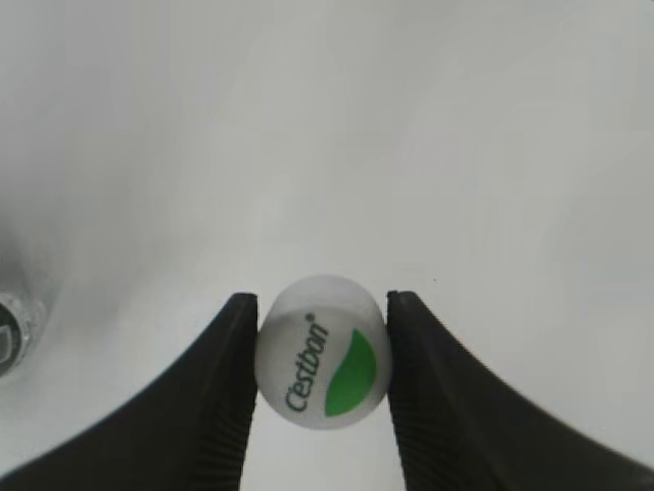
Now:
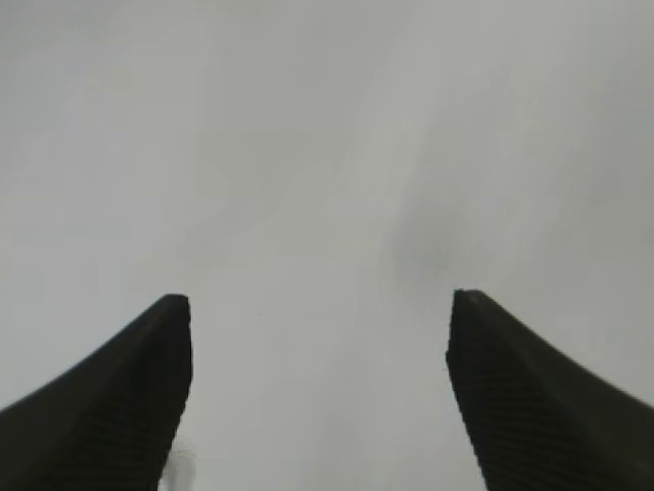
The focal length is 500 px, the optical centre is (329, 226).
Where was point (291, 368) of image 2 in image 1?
hidden
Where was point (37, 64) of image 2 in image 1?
[303, 123]
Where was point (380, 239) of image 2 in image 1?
[504, 243]
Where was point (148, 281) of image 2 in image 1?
[355, 258]
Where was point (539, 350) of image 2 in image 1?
on the gripper
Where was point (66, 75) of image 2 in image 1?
[319, 130]
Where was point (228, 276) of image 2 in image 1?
[403, 259]
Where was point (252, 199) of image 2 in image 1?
[422, 211]
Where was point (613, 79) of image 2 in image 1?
out of view
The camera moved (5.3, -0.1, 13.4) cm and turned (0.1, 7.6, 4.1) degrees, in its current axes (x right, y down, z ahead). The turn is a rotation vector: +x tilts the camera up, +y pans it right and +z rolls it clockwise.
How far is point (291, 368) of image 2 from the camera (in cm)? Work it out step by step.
Match in image 1: hidden, so can't triangulate
Depth by eye ~ 23.8 cm
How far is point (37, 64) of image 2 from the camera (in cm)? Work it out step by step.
Match in image 1: (303, 123)
Lens distortion: small
With the camera's turn undone = (303, 123) rotated by (-0.1, -7.6, -4.1) degrees = (228, 127)
Parallax in x = 228 - 37 = 191 px
Pixels from centre = 228 - 329 = -101 px
Depth = (focal length * move right - pixels from centre * move ahead) / parallax = (500 * 5.3 - (-101) * 13.4) / 191 = (2650 - (-1353.4)) / 191 = 4003.4 / 191 = 21.0 cm
